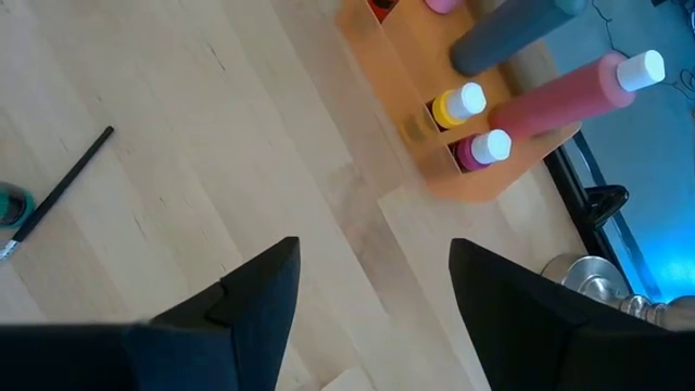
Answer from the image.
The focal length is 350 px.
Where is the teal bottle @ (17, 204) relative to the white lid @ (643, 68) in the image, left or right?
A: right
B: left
B: left
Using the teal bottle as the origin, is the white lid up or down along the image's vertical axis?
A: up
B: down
A: up
